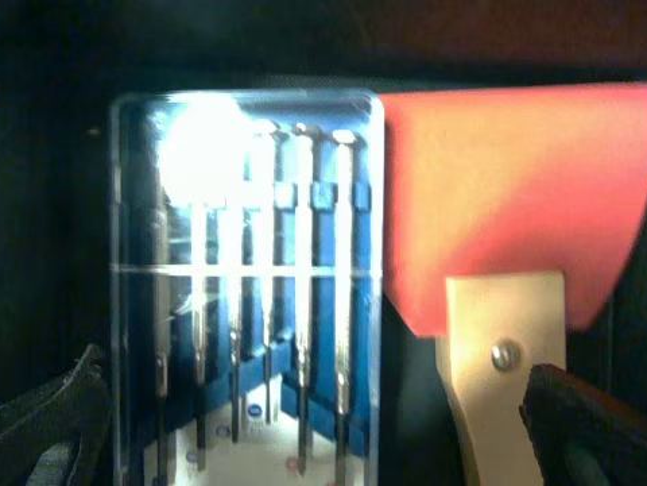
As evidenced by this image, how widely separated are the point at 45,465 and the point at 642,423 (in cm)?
10.5

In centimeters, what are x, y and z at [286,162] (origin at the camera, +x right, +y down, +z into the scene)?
(-1.1, -2.5, 13.4)

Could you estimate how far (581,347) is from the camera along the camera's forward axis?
0.15 m

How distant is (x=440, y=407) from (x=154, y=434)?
0.09 metres

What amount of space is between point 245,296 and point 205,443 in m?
0.05

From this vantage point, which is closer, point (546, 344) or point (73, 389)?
point (73, 389)

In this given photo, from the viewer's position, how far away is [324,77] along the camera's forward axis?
5.31 inches

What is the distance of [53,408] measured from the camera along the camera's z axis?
0.07 m

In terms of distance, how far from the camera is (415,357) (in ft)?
0.47

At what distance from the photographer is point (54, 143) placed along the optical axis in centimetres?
12.6

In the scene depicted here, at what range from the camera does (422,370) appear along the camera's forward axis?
0.14m

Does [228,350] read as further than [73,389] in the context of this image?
Yes

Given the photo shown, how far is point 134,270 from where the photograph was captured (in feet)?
0.42

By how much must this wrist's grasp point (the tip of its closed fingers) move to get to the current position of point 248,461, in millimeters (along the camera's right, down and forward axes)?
(-21, 34, 42)

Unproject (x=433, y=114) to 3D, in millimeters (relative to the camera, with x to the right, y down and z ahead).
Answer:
(32, -37, 128)

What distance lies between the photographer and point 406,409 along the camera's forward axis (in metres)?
0.14

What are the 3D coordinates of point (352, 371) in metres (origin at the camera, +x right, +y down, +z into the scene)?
(0.009, 0.041, 0.139)

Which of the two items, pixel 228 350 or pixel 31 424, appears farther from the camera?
pixel 228 350

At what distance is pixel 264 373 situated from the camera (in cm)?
13.6

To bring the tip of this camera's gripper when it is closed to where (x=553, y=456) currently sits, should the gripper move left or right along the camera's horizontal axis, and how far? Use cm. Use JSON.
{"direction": "right", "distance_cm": 4.7}

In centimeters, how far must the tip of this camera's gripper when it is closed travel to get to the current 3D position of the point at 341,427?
5.2

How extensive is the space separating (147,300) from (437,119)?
101mm

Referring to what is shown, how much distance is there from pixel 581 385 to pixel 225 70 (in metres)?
0.12

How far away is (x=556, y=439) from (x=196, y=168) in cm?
11.2

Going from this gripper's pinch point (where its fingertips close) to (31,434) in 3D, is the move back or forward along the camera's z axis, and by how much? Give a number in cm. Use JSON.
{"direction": "back", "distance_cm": 2.5}
